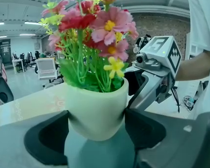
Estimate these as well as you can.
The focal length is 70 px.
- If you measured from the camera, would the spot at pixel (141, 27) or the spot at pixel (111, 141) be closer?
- The spot at pixel (111, 141)
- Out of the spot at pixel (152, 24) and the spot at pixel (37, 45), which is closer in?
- The spot at pixel (152, 24)
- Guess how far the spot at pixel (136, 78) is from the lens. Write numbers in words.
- Twenty centimetres
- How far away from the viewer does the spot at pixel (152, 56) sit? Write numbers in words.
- Sixteen centimetres
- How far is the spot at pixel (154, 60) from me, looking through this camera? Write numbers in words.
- Sixteen centimetres
